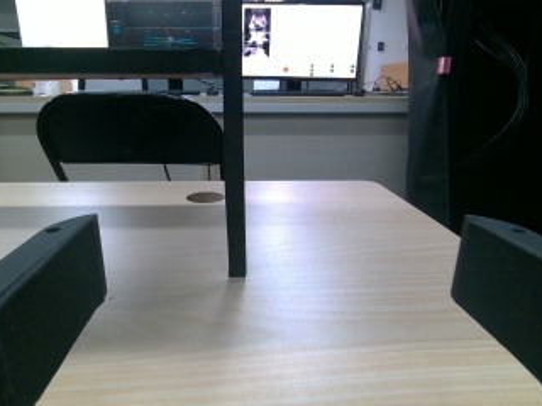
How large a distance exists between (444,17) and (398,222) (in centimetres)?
106.0

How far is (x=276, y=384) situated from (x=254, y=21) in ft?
5.901

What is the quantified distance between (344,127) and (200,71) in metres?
1.372

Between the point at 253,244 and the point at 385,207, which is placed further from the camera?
the point at 385,207

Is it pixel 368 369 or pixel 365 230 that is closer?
pixel 368 369

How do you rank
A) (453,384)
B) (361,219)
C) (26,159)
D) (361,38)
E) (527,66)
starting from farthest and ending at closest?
(361,38) > (26,159) > (527,66) > (361,219) > (453,384)

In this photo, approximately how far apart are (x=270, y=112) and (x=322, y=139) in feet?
0.814

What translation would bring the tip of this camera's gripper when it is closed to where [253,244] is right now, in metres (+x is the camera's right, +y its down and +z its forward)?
(-0.019, 0.034, 0.249)

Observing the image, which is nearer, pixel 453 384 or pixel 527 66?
pixel 453 384

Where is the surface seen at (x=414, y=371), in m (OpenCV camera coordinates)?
(0.077, 0.092, 0.205)

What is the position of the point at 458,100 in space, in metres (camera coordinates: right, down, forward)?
(0.615, -0.339, 1.261)

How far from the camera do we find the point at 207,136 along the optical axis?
2.703 ft

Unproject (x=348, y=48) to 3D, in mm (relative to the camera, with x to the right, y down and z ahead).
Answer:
(360, -731, 1765)

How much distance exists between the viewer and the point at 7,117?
1.377 meters

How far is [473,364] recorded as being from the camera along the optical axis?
21.3 cm

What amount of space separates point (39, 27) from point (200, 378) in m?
4.167

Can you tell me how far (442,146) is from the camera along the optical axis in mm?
1275

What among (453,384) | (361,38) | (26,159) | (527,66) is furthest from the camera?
(361,38)

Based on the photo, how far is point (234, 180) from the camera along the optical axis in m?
0.280

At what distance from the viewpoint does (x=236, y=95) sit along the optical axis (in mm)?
263

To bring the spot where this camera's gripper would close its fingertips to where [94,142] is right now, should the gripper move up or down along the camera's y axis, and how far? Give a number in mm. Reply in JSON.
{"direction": "up", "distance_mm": 140}

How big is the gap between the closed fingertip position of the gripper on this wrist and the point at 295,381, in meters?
0.121

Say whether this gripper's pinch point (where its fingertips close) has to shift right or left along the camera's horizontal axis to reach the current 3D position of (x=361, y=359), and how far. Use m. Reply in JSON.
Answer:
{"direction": "right", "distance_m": 0.050}

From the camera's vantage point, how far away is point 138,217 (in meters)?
0.429

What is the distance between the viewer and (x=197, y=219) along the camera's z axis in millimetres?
428

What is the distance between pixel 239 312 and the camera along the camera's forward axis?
0.831ft
